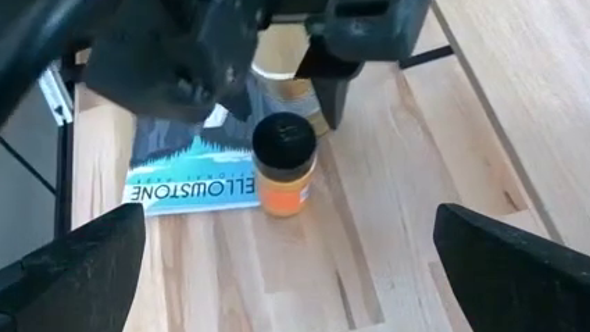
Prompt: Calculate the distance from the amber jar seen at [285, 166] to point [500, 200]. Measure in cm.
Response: 18.6

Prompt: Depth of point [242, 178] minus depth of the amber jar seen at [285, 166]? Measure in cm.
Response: 11.6

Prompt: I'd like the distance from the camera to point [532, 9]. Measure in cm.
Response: 27.2

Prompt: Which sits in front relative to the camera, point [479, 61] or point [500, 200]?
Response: point [479, 61]

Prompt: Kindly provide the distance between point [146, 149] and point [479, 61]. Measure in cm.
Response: 32.0

